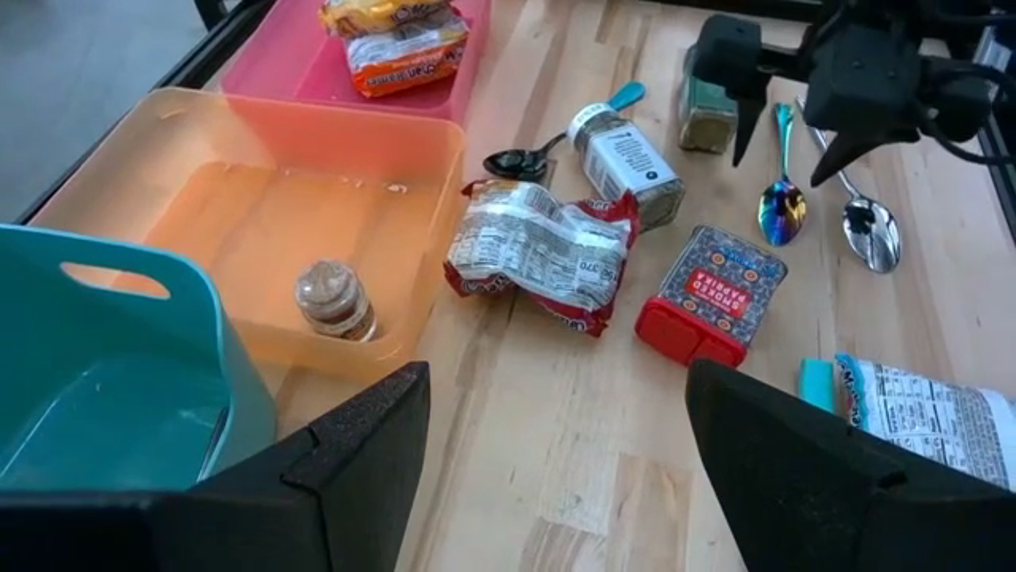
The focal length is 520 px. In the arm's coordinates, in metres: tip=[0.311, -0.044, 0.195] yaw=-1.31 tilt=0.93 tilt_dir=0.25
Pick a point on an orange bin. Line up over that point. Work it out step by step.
Orange bin: pixel (259, 185)
Spot straight below the gripper: (528, 532)
Gap right in the image ≈ -0.221 m
Gap up in the image ≈ 0.267 m
Image right, in the arm's axes = (cos(yaw), sin(yaw)) = (cos(-1.31), sin(-1.31)) = (0.258, -0.966)
Image up, in the arm's axes = (-sin(yaw), cos(yaw)) = (0.966, 0.258)
Move = gap right · image right + gap up · image up = -0.221 · (0.258, -0.966) + 0.267 · (0.966, 0.258) = (0.201, 0.282) m
Goal = tip + move = (0.311, -0.044) + (0.201, 0.282) = (0.512, 0.238) m
Distance to move = √(0.201² + 0.282²) = 0.346 m
Already lined up (within 0.02 m)? 0.346 ≥ 0.02, so no
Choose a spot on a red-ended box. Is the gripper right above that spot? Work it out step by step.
Red-ended box: pixel (700, 318)
Spot straight below the gripper: (528, 532)
Gap right in the image ≈ 0.104 m
Gap up in the image ≈ 0.111 m
Image right, in the arm's axes = (cos(yaw), sin(yaw)) = (cos(-1.31), sin(-1.31)) = (0.258, -0.966)
Image up, in the arm's axes = (-sin(yaw), cos(yaw)) = (0.966, 0.258)
Move = gap right · image right + gap up · image up = 0.104 · (0.258, -0.966) + 0.111 · (0.966, 0.258) = (0.134, -0.072) m
Goal = tip + move = (0.311, -0.044) + (0.134, -0.072) = (0.445, -0.116) m
Distance to move = √(0.134² + (-0.072)²) = 0.152 m
Lined up (within 0.02 m)? 0.152 ≥ 0.02, so no
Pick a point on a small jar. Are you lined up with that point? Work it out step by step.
Small jar: pixel (334, 302)
Spot straight below the gripper: (528, 532)
Gap right in the image ≈ -0.115 m
Gap up in the image ≈ 0.119 m
Image right, in the arm's axes = (cos(yaw), sin(yaw)) = (cos(-1.31), sin(-1.31)) = (0.258, -0.966)
Image up, in the arm's axes = (-sin(yaw), cos(yaw)) = (0.966, 0.258)
Move = gap right · image right + gap up · image up = -0.115 · (0.258, -0.966) + 0.119 · (0.966, 0.258) = (0.085, 0.142) m
Goal = tip + move = (0.311, -0.044) + (0.085, 0.142) = (0.396, 0.098) m
Distance to move = √(0.085² + 0.142²) = 0.165 m
Lined up (within 0.02 m)? 0.165 ≥ 0.02, so no
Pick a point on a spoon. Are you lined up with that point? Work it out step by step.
Spoon: pixel (519, 166)
Spot straight below the gripper: (528, 532)
Gap right in the image ≈ -0.002 m
Gap up in the image ≈ 0.274 m
Image right, in the arm's axes = (cos(yaw), sin(yaw)) = (cos(-1.31), sin(-1.31)) = (0.258, -0.966)
Image up, in the arm's axes = (-sin(yaw), cos(yaw)) = (0.966, 0.258)
Move = gap right · image right + gap up · image up = -0.002 · (0.258, -0.966) + 0.274 · (0.966, 0.258) = (0.264, 0.073) m
Goal = tip + move = (0.311, -0.044) + (0.264, 0.073) = (0.575, 0.029) m
Distance to move = √(0.264² + 0.073²) = 0.274 m
Lined up (within 0.02 m)? 0.274 ≥ 0.02, so no
